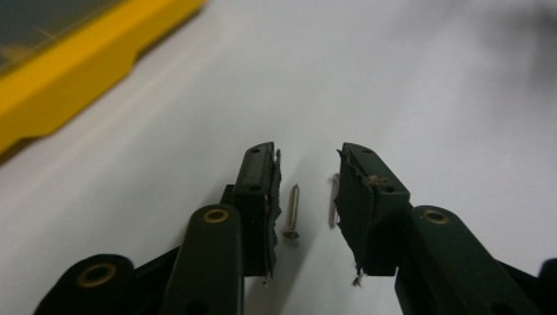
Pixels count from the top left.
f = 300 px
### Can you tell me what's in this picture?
Two dark gripper fingers with worn pads are over a pale surface with small metal screws between them, and part of a yellow-edged object is in the upper left corner.

### From the camera, how far is the point at pixel (69,54) in mm? A rough figure will do. Number only.
125

### Which has the larger depth value, point (222,164) or point (76,257)?
point (222,164)

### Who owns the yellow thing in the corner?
Can't tell from the photo

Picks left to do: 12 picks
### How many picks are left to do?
There are 12 picks left to do.

### i need the depth for the fully seen screw at pixel (293,213)
Measure in mm. A rough figure will do. Number only.
126

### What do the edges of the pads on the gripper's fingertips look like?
Ragged and frayed

